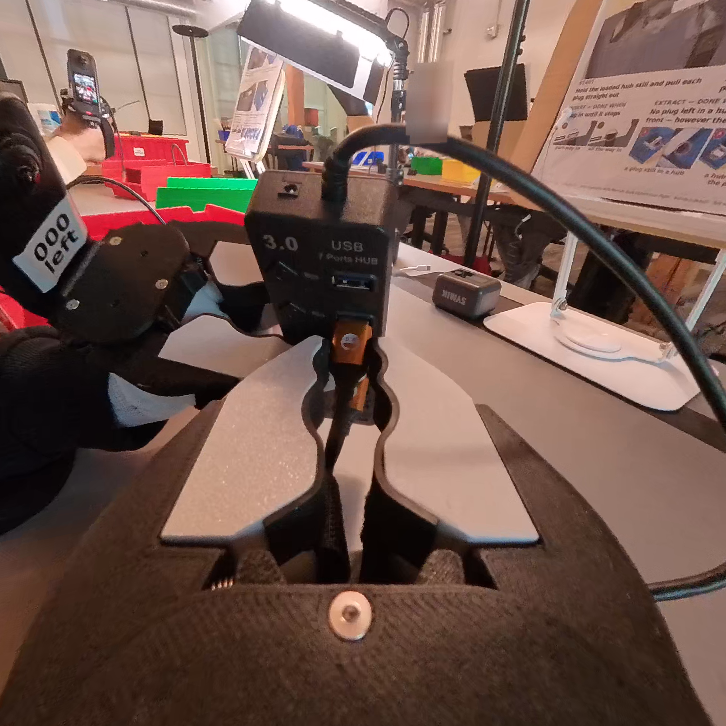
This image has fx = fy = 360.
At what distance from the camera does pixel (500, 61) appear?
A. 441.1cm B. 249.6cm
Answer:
A
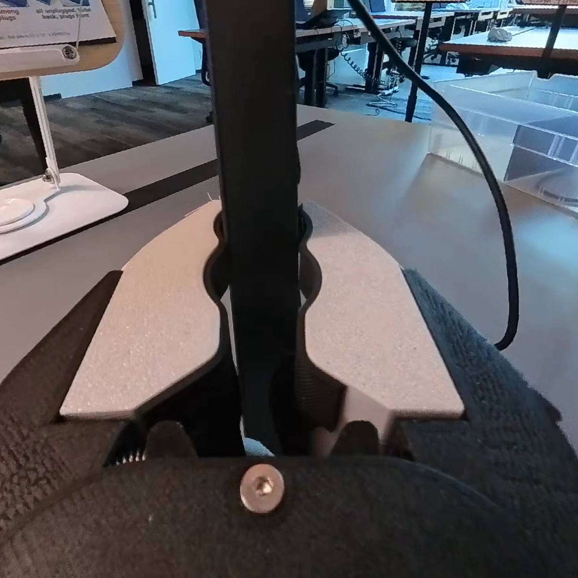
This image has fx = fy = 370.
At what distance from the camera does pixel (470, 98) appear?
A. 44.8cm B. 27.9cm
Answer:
A
